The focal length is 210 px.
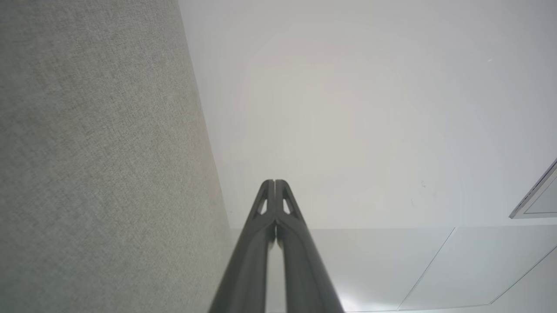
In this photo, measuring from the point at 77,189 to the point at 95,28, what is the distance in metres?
0.12

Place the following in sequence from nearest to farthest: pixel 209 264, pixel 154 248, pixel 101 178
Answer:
pixel 101 178, pixel 154 248, pixel 209 264

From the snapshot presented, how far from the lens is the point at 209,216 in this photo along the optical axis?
0.39 metres

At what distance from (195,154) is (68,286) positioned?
0.22 metres

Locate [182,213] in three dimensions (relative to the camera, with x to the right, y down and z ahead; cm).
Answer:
(-12.4, 8.5, 27.6)

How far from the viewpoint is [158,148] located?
22.6cm

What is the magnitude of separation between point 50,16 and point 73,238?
0.452 feet

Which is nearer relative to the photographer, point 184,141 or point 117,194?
point 117,194

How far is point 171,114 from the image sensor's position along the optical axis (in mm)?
257

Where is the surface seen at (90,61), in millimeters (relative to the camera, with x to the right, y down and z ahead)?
(-132, -62, 146)

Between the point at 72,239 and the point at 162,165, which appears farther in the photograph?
the point at 162,165

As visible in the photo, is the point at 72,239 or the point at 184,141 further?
the point at 184,141

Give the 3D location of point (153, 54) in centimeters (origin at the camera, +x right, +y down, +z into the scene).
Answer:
(-13.2, -10.1, 22.5)

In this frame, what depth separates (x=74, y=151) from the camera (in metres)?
0.13

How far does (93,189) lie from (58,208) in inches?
0.99

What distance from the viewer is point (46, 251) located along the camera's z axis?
11.5cm

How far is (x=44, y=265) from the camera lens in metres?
0.11

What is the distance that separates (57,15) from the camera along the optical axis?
4.78 inches

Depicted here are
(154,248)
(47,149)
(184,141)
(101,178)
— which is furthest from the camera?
(184,141)

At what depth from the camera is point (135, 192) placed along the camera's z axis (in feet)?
0.62

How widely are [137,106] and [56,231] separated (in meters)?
0.12

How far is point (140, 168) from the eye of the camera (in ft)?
0.64

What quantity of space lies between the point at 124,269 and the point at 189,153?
164mm
